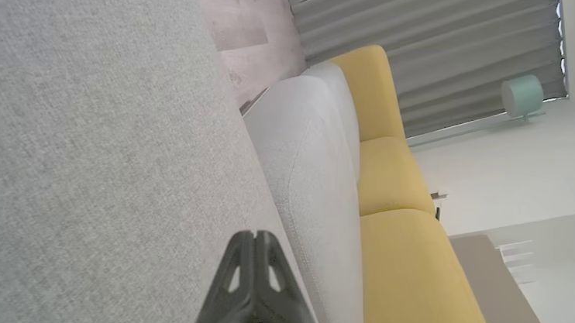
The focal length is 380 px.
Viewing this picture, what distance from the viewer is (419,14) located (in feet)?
11.217

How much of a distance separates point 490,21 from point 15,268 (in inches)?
152.00

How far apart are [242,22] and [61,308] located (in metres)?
1.889

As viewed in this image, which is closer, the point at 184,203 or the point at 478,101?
the point at 184,203

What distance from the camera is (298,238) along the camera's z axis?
2.092 ft

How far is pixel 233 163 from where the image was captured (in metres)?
0.314

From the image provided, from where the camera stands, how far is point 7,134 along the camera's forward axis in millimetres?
125

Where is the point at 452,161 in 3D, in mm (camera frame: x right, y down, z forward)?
(1182, 8, 2873)

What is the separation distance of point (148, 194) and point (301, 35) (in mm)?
3592

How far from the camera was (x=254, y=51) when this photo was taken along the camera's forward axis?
195.7cm

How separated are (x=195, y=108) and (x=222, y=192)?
62 mm

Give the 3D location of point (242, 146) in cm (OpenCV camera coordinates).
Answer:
(-4.2, -1.3, 35.3)

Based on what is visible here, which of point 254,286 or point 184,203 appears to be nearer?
point 254,286

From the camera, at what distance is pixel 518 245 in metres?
1.873

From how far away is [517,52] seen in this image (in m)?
3.411

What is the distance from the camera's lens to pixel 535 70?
135.54 inches

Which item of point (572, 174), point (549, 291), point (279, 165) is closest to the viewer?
point (279, 165)

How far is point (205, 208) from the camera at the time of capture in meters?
0.240

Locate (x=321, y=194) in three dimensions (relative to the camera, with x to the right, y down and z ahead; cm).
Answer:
(7.0, 6.8, 79.0)

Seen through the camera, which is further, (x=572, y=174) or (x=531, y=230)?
(x=572, y=174)

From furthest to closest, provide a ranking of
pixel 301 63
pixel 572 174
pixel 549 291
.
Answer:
pixel 301 63 → pixel 572 174 → pixel 549 291

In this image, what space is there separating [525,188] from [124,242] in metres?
2.449

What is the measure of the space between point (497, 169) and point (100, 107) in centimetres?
274.4
